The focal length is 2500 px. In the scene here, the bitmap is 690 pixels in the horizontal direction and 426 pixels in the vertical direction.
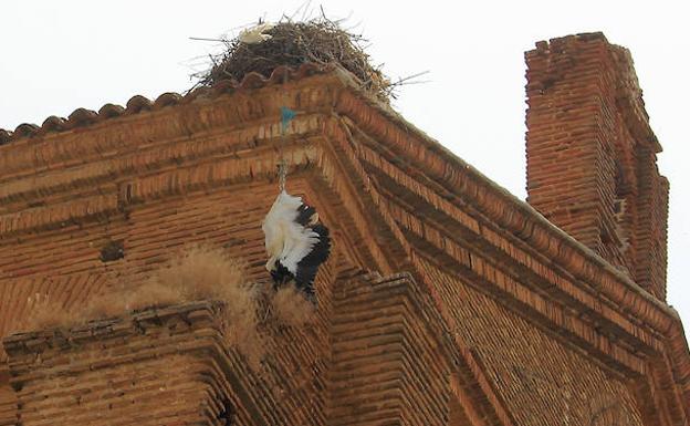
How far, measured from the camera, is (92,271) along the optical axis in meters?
14.7

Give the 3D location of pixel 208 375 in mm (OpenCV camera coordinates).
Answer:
(-677, 806, 12383)

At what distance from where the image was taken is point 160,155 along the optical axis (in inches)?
589

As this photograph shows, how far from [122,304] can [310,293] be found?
1.14 metres

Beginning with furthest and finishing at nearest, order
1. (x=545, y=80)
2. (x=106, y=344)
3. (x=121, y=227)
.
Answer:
(x=545, y=80) > (x=121, y=227) > (x=106, y=344)

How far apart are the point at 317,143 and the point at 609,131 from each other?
561cm

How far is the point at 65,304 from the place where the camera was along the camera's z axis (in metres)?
14.4

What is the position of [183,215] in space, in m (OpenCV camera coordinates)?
(-0.95, 0.01, 14.70)

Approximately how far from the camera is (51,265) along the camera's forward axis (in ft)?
49.0

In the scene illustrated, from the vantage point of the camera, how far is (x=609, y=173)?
64.1 feet

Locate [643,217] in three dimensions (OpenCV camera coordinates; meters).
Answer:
(2.40, 0.04, 20.16)

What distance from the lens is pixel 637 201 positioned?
2027 cm

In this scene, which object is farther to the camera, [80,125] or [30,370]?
[80,125]

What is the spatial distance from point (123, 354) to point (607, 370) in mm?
5380

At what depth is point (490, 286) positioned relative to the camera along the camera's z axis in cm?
1595

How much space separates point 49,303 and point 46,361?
1598 mm

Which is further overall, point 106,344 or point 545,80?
point 545,80

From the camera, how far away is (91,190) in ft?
49.7

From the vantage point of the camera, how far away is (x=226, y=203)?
14.6 metres

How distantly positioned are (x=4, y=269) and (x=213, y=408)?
10.2 feet

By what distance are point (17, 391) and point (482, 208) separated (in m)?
4.03

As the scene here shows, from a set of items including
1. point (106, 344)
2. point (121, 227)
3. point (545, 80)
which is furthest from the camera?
point (545, 80)

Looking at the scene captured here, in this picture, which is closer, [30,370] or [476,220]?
[30,370]
